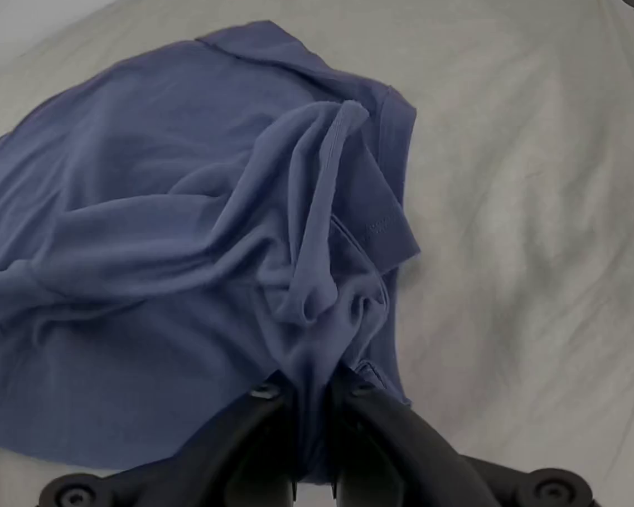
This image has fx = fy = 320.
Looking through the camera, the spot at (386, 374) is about 11.9 cm away.
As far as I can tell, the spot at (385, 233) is 13.9 cm from the camera.
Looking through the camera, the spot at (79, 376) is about 13.7 cm away.
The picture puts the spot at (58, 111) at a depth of 21.9 cm.
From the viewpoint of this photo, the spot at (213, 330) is 13.7 cm away.
